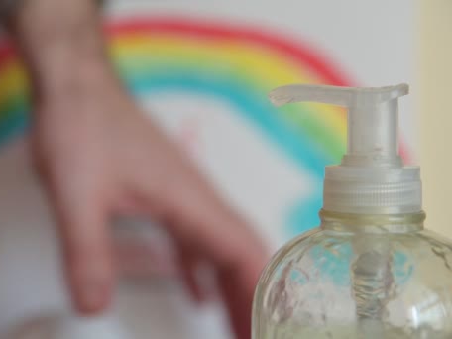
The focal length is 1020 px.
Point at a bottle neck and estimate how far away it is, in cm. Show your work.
Pixel: (372, 222)
Edge pixels: (321, 222), (423, 222)
Span in the image = 423 - 321 = 102 px
Actual span ≈ 3.3 cm
Distance from the camera = focal length * actual span / span in the image = 1020 * 3.3 / 102 = 33.0 cm
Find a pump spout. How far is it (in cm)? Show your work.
Pixel: (360, 118)
Edge pixels: (279, 87), (396, 140)
Span in the image = sqrt((396 - 279)^2 + (140 - 87)^2) = 128 px
Actual span ≈ 4.2 cm
Distance from the camera = focal length * actual span / span in the image = 1020 * 4.2 / 128 = 33.5 cm
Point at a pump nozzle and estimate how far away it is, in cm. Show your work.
Pixel: (366, 150)
Edge pixels: (332, 86), (394, 209)
Span in the image = sqrt((394 - 332)^2 + (209 - 86)^2) = 138 px
Actual span ≈ 4.4 cm
Distance from the camera = focal length * actual span / span in the image = 1020 * 4.4 / 138 = 32.5 cm
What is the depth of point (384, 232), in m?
0.325
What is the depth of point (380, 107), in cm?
32.6
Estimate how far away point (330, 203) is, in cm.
32.7
